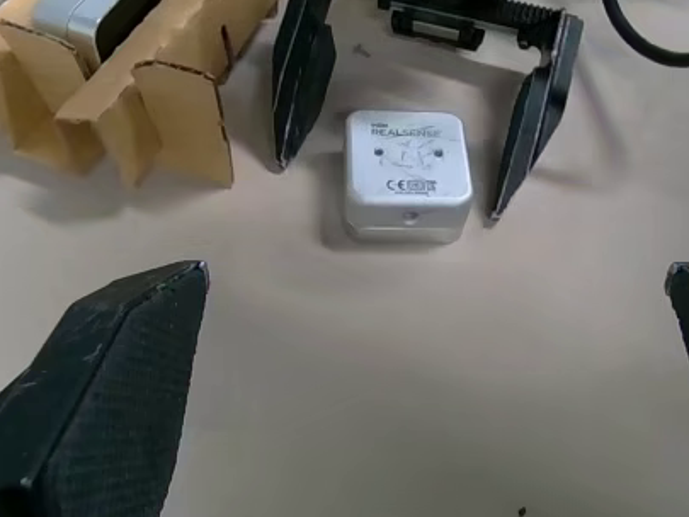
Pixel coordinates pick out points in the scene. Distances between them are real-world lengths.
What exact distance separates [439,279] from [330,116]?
0.249ft

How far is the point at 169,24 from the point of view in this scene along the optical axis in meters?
0.20

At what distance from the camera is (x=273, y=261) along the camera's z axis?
20.4 cm

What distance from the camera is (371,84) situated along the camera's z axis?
0.819 ft

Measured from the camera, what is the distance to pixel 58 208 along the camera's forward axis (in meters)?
0.21

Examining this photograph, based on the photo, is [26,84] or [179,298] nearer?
[179,298]

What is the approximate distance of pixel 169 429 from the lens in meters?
0.09

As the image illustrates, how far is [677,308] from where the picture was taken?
0.10 meters

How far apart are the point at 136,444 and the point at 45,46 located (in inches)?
6.18

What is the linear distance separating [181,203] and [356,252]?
5.8 centimetres

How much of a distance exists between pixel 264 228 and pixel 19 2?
0.10 m

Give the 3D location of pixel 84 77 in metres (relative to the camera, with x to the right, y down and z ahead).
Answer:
(-0.076, -0.053, 0.198)

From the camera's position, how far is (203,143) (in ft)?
0.67

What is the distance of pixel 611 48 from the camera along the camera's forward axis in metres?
0.27

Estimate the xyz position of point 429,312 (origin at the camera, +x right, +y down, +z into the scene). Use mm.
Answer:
(25, 16, 197)

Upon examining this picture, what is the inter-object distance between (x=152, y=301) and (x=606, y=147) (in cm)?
20.1

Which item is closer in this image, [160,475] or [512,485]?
[160,475]

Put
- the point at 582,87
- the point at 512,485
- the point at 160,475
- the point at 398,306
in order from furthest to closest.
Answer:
the point at 582,87, the point at 398,306, the point at 512,485, the point at 160,475

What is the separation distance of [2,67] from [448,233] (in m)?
0.14

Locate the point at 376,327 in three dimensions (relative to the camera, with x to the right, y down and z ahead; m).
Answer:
(0.010, 0.020, 0.193)

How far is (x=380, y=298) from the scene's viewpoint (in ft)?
0.65

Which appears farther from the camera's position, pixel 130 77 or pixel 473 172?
pixel 473 172

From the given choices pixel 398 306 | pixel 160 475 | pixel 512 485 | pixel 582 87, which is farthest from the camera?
pixel 582 87
